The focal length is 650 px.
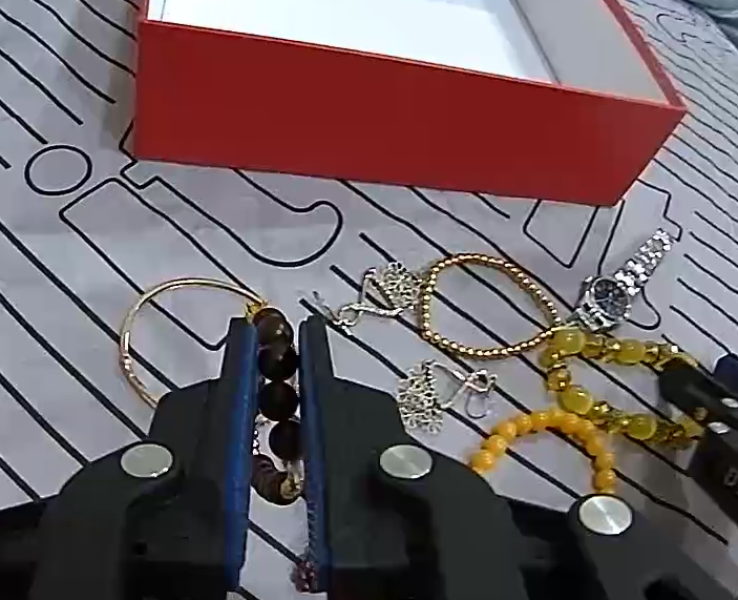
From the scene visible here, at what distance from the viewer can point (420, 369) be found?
0.231m

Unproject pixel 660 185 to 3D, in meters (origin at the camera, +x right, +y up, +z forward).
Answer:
(0.164, 0.056, 0.331)

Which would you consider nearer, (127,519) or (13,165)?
(127,519)

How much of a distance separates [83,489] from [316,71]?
0.173 metres

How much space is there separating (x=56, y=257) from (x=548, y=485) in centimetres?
19.2

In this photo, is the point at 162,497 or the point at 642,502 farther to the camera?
the point at 642,502

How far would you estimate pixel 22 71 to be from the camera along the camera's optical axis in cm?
23.7

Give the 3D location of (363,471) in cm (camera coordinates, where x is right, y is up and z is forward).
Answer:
(0.0, -2.2, 7.9)

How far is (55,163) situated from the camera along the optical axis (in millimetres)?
222

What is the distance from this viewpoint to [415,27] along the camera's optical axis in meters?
0.336

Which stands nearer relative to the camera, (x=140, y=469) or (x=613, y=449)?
(x=140, y=469)

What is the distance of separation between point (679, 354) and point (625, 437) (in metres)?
0.052

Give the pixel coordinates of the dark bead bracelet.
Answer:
(278, 394)

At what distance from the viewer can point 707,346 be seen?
281mm

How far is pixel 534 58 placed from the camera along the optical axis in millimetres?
358

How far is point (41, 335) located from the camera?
190 mm

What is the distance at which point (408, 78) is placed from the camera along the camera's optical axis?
0.215 m

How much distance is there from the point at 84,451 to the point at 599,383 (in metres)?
0.194
